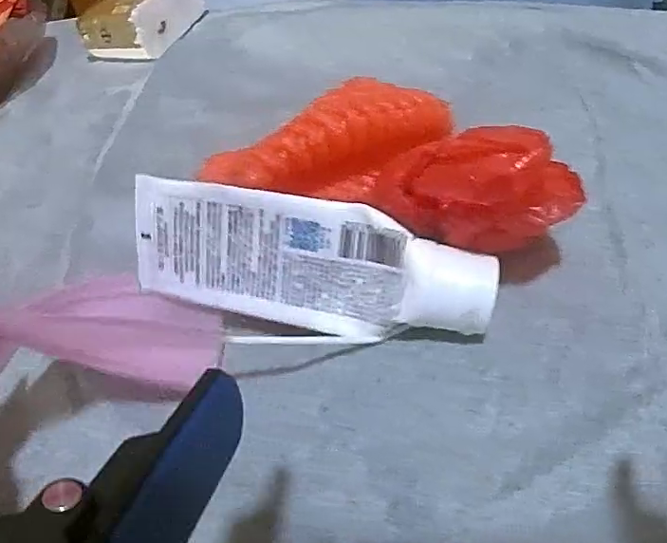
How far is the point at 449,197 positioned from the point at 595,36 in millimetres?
189

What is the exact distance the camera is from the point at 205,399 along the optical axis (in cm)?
10.5

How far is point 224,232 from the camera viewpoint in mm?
207

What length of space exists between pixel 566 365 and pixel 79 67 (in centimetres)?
55.5

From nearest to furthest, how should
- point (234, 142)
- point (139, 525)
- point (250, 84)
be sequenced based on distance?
point (139, 525) < point (234, 142) < point (250, 84)

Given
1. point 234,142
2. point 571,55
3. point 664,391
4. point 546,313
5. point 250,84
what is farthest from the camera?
point 250,84

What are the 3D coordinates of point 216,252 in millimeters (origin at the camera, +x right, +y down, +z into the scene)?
(-43, -6, 212)

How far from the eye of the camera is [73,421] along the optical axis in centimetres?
21.8

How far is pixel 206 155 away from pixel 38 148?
193 mm

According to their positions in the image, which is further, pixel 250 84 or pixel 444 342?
pixel 250 84

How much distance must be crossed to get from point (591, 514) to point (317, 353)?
4.25 inches

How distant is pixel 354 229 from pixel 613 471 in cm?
10.9

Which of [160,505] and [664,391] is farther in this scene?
[664,391]

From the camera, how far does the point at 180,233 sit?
0.701ft

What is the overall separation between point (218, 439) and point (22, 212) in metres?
0.320

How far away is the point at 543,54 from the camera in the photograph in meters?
0.296

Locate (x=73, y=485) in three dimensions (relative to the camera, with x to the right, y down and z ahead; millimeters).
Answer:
(-41, 33, 79)

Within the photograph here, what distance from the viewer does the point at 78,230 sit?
0.316 m

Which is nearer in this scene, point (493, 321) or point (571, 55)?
point (493, 321)

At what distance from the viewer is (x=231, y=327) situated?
229 mm

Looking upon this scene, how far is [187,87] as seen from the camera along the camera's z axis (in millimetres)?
407

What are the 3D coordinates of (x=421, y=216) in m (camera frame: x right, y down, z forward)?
(0.028, -0.017, 0.184)

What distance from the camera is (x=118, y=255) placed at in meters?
0.286
